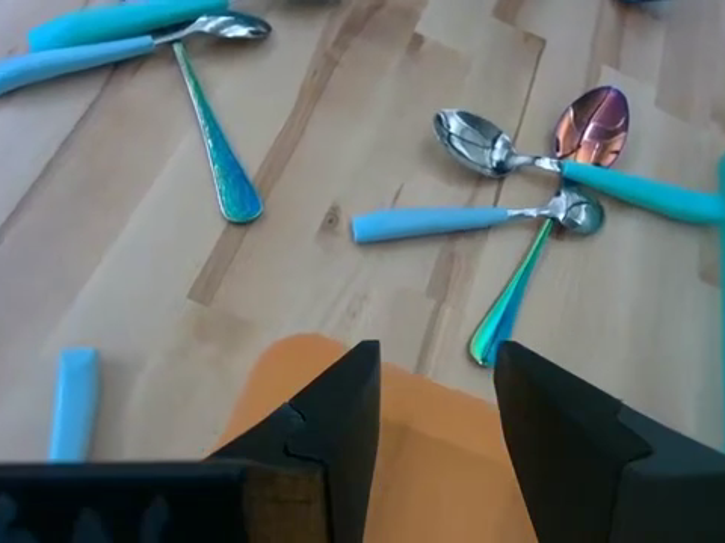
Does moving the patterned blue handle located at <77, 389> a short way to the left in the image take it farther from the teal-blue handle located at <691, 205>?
Yes.
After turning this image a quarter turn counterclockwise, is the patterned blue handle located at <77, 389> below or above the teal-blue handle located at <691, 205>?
Below.
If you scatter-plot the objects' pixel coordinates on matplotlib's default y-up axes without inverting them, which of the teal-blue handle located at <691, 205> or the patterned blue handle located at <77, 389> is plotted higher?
The patterned blue handle.
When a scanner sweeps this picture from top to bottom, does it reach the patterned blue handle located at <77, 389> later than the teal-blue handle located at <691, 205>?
Yes.
